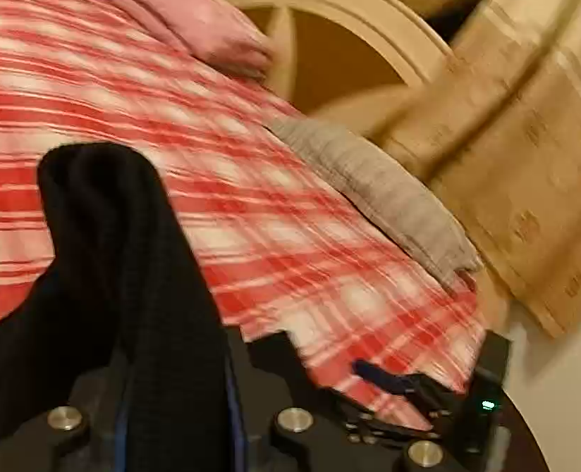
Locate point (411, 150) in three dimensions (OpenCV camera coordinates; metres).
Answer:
(0.349, -0.234, 1.174)

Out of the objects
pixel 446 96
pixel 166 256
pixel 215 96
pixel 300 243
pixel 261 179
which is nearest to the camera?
pixel 166 256

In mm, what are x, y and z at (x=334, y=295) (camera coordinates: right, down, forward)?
(59, 77, 565)

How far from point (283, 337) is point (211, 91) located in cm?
76.2

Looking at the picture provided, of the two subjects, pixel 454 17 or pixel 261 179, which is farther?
pixel 454 17

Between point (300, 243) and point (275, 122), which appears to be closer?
point (300, 243)

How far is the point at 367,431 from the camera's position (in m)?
0.303

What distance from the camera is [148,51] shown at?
39.61 inches

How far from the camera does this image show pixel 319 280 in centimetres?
58.3

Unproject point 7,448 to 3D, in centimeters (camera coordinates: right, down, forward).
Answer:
(-5.2, 4.3, 6.3)

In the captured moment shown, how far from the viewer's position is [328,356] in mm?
456

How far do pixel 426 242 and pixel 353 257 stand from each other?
0.297m

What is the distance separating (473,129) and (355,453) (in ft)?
3.898

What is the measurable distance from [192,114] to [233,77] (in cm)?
55.4

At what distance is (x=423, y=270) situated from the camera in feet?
2.838

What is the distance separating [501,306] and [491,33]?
29.80 inches

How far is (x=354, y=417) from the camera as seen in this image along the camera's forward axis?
319mm

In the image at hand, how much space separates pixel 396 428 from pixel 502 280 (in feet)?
3.196

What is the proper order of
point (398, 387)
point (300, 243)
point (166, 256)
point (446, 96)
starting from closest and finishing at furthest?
point (166, 256) < point (398, 387) < point (300, 243) < point (446, 96)

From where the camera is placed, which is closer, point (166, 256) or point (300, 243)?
point (166, 256)

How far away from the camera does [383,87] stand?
131.1 cm

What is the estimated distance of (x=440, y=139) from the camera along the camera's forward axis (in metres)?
1.131

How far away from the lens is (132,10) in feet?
4.065
